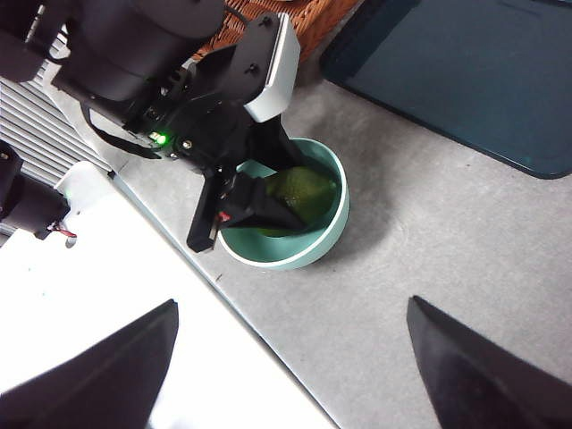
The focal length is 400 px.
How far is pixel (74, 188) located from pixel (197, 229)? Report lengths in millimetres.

Roughly 351 mm.

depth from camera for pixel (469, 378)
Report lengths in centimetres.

Roughly 8.7 cm.

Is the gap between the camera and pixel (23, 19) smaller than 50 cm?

Yes.

